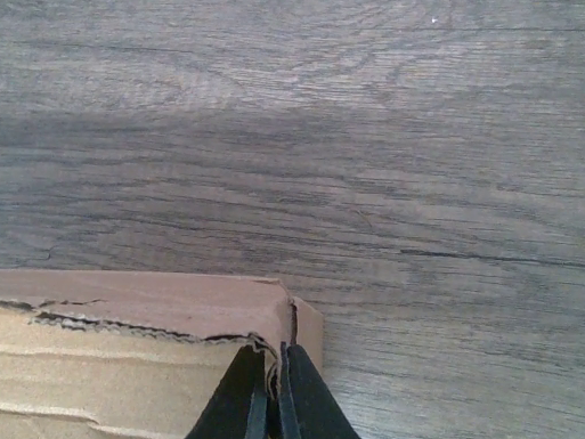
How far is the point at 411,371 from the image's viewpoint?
0.192 m

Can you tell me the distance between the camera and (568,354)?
0.186 m

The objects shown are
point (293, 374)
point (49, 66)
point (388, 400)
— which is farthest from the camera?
point (49, 66)

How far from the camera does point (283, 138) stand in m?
0.222

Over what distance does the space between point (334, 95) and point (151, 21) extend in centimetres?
11.7

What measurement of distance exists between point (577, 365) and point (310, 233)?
4.73 inches

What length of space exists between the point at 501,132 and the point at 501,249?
0.054m

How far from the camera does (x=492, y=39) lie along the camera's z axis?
21.9cm

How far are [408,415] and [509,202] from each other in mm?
102

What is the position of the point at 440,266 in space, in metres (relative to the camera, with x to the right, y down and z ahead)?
(0.065, 0.020, 0.199)

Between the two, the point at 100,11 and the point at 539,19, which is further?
the point at 100,11

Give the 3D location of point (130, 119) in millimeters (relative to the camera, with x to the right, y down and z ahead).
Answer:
(-88, -55, 235)

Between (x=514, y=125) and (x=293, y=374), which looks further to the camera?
(x=514, y=125)

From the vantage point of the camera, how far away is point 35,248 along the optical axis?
0.226 m

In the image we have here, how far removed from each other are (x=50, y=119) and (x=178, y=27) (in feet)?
0.292

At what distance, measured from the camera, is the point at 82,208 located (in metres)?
0.228

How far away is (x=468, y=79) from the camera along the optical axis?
21.6 cm

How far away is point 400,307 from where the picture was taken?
19.8 centimetres

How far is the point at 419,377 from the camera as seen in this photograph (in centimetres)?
19.1

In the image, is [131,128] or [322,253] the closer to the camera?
[322,253]

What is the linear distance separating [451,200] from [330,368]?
93 millimetres

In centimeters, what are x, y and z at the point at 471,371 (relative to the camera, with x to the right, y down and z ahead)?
(7.4, 6.3, 18.9)

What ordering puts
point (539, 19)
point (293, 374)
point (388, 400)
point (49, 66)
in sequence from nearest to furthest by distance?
point (293, 374) < point (388, 400) < point (539, 19) < point (49, 66)
